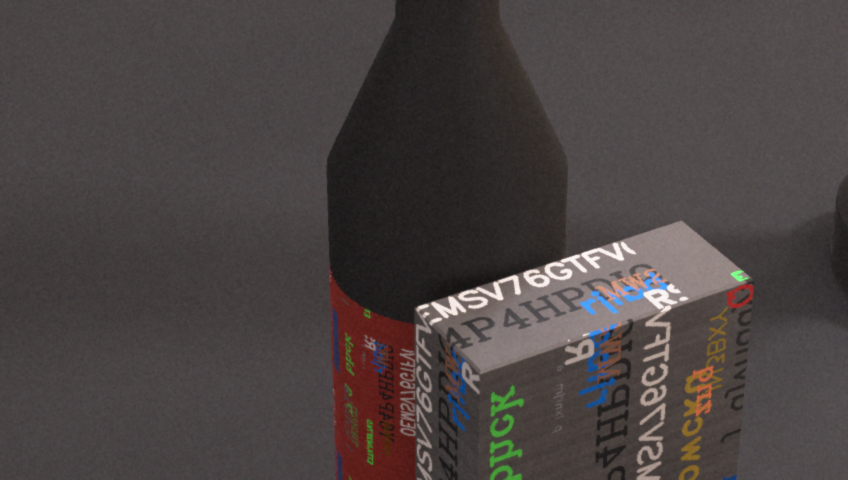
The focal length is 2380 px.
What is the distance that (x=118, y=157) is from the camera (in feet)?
3.64

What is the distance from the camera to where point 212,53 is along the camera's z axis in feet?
3.92

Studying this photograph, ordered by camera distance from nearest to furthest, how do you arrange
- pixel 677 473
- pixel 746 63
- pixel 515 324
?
pixel 515 324
pixel 677 473
pixel 746 63

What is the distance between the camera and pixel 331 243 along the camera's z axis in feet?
2.47

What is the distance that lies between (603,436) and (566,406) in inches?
0.86

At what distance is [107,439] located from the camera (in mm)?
932

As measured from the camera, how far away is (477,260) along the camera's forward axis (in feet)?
2.37

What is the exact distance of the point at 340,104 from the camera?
3.774 ft

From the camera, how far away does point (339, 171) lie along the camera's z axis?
0.73 metres

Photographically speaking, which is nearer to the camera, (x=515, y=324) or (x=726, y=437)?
(x=515, y=324)

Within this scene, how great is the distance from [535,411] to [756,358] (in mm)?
290

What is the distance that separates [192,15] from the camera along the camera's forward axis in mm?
1227

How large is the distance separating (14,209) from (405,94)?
1.322ft

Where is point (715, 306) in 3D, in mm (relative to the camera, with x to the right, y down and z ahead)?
(88, 20, 722)

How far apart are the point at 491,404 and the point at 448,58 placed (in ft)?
0.34

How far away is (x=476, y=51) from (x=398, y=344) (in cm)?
9.8

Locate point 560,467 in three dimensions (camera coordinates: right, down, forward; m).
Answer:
(0.041, 0.069, 0.722)

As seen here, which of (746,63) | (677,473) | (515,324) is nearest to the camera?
(515,324)

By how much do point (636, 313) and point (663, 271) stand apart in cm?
2.4

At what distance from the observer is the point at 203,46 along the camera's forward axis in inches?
47.23

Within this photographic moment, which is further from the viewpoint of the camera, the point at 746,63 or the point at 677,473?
the point at 746,63

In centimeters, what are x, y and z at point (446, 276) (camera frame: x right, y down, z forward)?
(0.7, 1.1, 72.6)
